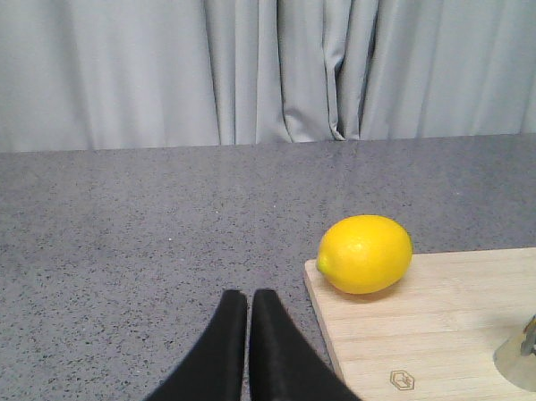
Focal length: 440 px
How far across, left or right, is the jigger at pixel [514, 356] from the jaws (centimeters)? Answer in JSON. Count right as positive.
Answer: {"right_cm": 19.4}
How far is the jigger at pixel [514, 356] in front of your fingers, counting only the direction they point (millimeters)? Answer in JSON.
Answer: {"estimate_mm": 161}
